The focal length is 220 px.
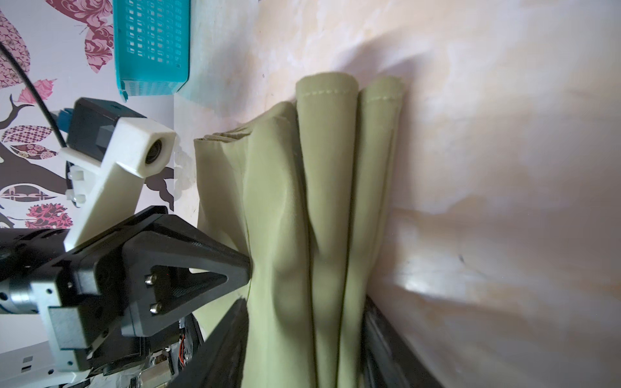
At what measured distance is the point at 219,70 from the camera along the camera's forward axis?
0.266 m

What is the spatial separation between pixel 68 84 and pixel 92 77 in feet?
0.167

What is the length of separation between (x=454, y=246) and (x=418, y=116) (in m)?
0.042

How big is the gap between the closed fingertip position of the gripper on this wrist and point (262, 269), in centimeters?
6.2

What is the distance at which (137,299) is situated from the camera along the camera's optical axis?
0.150 m

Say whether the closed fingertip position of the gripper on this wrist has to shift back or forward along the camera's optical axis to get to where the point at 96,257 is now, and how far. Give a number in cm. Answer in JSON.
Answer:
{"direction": "forward", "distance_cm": 3.1}

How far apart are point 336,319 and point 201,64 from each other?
382 mm

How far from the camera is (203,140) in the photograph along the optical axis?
187 millimetres

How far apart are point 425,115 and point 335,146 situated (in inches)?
1.26

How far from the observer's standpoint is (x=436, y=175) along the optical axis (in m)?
0.073

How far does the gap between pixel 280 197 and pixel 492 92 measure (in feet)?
0.266

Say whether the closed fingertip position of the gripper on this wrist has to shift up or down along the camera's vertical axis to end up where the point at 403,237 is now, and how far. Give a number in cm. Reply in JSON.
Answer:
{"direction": "up", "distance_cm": 3.3}

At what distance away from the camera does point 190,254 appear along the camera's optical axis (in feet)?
0.508

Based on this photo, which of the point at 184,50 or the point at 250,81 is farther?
the point at 184,50

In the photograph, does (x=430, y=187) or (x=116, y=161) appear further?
(x=116, y=161)

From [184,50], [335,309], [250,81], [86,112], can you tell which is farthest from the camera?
[184,50]

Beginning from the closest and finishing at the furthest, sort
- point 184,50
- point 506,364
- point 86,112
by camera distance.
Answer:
point 506,364
point 86,112
point 184,50

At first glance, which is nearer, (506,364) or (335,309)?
(506,364)

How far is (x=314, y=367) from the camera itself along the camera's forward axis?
93 mm

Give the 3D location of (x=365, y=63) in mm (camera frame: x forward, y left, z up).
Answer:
(94, -26, 50)

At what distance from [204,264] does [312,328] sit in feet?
0.329

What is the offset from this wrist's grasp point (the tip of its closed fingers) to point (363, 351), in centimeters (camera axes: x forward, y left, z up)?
(-0.7, -2.3, -1.1)

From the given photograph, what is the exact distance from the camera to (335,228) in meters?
0.086

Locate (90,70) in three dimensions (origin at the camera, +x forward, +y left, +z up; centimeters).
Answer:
(54.0, 53.2, 27.6)

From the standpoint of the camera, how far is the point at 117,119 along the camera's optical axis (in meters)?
0.132

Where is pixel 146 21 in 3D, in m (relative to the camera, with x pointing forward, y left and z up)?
(0.351, 0.256, 0.252)

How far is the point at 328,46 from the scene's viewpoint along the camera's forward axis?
11.2cm
